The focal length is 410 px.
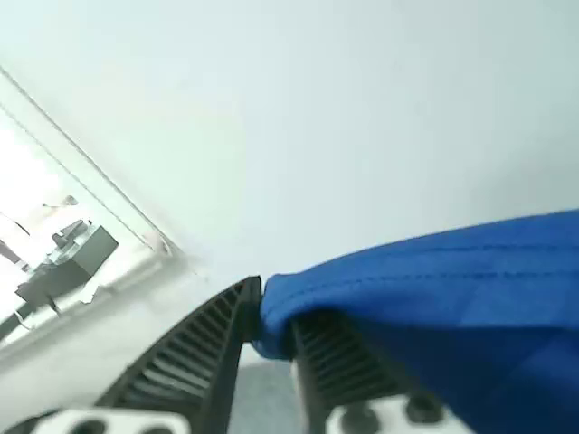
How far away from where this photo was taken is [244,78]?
1.499ft

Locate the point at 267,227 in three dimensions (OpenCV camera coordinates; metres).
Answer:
(-0.028, 0.013, 0.564)

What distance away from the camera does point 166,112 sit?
489mm

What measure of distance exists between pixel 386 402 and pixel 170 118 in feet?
1.549

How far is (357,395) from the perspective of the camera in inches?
3.22

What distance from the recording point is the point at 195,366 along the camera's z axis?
0.296 ft

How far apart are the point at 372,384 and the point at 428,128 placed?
0.425 m

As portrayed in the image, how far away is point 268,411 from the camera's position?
595 millimetres

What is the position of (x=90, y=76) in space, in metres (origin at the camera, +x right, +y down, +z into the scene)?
(-0.228, -0.163, 0.472)

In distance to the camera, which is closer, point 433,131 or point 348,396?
point 348,396

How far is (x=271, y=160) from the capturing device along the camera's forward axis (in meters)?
0.508

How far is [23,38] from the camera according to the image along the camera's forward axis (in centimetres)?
45.2

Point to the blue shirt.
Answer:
[433,297]

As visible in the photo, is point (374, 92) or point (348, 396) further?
point (374, 92)

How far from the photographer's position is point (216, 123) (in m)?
0.490

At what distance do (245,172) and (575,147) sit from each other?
379 millimetres

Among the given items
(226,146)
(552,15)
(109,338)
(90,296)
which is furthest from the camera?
(109,338)

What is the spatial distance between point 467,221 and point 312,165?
20.8 centimetres
